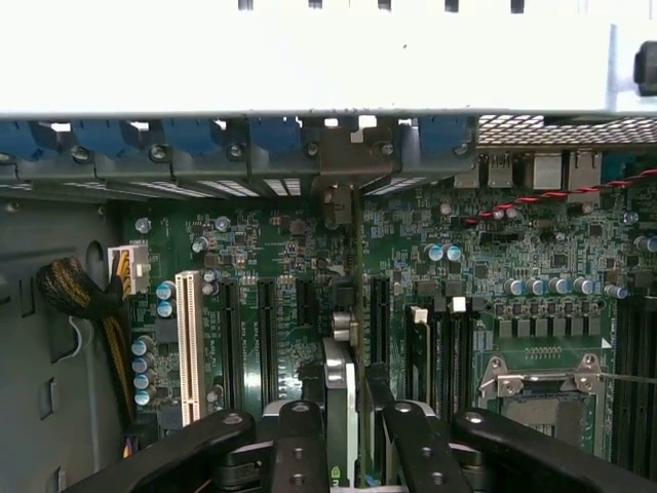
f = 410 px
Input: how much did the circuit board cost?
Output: i can't tell the price of the board from a photo.
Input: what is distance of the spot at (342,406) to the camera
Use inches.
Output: 5.8
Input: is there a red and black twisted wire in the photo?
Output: yes, a red and black twisted wire runs across the upper right.
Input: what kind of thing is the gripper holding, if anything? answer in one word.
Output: card
